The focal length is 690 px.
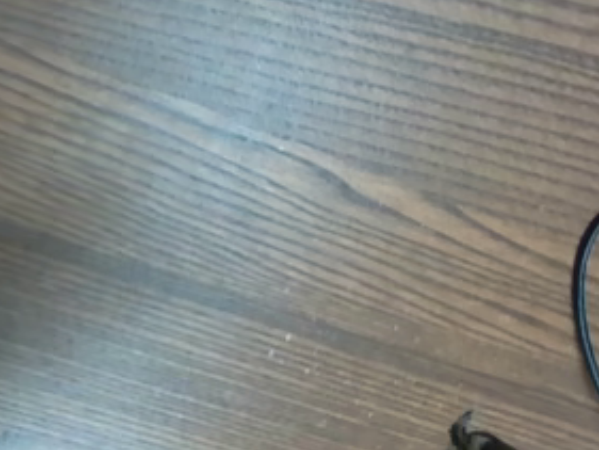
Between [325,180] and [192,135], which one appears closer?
[192,135]

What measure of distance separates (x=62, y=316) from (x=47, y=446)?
0.061 m

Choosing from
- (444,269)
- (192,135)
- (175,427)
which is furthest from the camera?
(444,269)

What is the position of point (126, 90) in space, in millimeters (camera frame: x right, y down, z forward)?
(-73, -56, 284)

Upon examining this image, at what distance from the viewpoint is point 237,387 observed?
323mm

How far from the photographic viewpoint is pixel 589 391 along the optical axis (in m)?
0.385

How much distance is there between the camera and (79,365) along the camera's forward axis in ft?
0.975

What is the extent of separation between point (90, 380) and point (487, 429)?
20.2 cm

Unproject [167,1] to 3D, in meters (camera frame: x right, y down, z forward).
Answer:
(-0.055, -0.093, 0.283)

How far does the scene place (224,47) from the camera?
294 mm

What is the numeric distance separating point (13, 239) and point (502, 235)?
0.228 meters

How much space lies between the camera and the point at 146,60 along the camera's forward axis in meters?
0.284

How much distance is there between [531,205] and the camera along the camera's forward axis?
355mm

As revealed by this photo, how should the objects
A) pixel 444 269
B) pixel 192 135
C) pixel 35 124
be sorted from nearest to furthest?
pixel 35 124 < pixel 192 135 < pixel 444 269

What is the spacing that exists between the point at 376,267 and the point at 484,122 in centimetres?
8.4

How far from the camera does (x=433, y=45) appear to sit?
32.4 centimetres

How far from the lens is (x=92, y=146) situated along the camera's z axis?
283mm

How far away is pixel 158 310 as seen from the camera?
0.304 m

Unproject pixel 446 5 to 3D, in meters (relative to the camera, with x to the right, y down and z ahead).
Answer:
(0.065, -0.099, 0.323)

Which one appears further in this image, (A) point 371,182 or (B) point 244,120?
(A) point 371,182

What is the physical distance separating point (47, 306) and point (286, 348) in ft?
0.365

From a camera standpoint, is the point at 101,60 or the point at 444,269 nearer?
the point at 101,60

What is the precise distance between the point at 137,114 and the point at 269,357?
127mm
